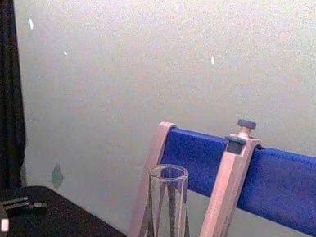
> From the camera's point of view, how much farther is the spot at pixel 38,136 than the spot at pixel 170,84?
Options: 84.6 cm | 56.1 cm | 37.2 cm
37.2 cm
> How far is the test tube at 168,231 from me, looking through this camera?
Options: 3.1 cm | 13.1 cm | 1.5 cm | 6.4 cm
13.1 cm
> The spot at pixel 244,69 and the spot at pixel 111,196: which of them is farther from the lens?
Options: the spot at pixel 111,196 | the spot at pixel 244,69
the spot at pixel 111,196
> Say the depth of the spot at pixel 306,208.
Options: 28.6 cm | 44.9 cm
28.6 cm
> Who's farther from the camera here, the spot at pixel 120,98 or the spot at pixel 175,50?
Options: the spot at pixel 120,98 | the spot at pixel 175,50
the spot at pixel 120,98
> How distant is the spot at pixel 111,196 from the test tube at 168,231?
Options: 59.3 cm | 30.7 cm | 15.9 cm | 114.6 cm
59.3 cm
